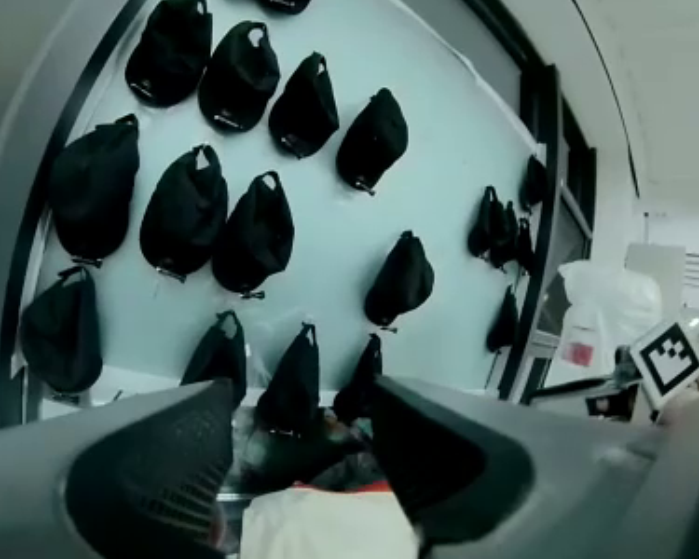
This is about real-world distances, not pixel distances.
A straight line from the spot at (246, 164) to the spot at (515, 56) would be 66.4 inches long.
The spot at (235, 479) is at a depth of 27.2 inches.
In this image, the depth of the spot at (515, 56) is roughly 47.9 inches.
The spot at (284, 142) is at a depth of 21.5 inches.
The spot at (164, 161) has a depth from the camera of 17.5 inches.
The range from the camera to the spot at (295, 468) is 30.3 inches.
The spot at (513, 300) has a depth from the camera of 47.5 inches.
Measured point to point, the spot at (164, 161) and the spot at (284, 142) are 9.9 inches apart.
